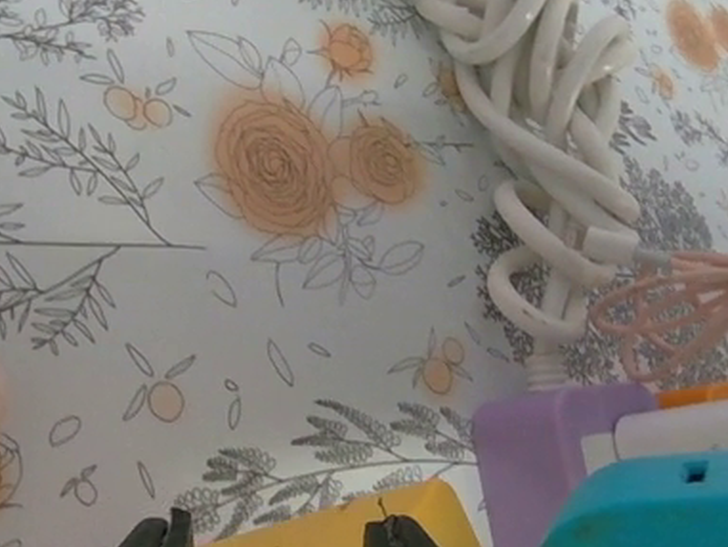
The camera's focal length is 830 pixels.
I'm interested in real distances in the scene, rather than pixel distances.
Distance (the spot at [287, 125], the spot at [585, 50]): 4.1 in
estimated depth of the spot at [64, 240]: 7.4 in
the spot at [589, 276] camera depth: 10.4 in
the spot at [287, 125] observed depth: 9.5 in
